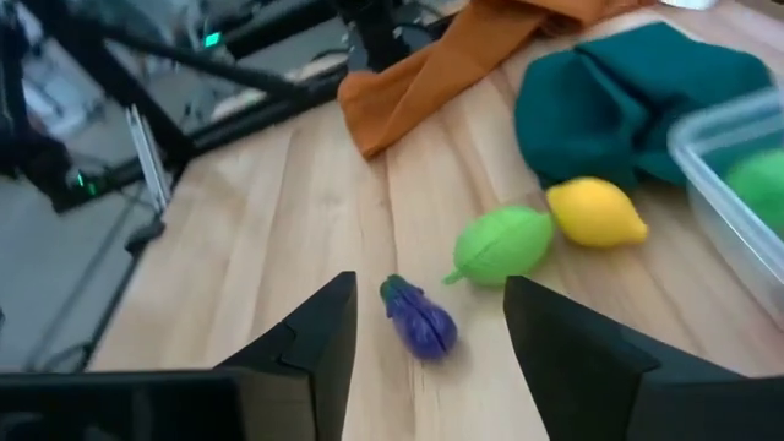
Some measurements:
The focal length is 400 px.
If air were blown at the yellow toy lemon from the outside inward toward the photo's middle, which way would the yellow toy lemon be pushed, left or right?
left
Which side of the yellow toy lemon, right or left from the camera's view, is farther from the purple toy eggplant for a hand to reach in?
right
